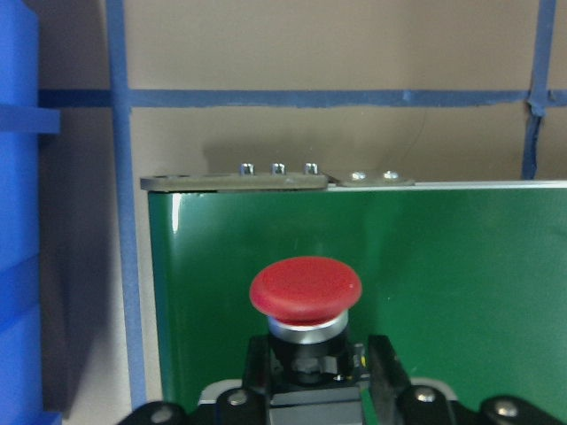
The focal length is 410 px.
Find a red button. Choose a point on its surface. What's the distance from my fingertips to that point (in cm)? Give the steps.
Where the fingertips would meet: pixel (317, 361), depth ≈ 16.0 cm
Red button: pixel (306, 291), depth ≈ 13.5 cm
Ahead = object depth - fingertip depth = 13.5 - 16.0 = -2.5 cm
Right of the fingertips ≈ -0.6 cm
Down from the fingertips ≈ -3.2 cm
Distance = sqrt(ahead^2 + right^2 + down^2) = sqrt((-2.5)^2 + (-0.6)^2 + (-3.2)^2) = 4.1 cm
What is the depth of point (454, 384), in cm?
19.4
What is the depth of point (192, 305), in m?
0.184
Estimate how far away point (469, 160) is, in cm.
25.0
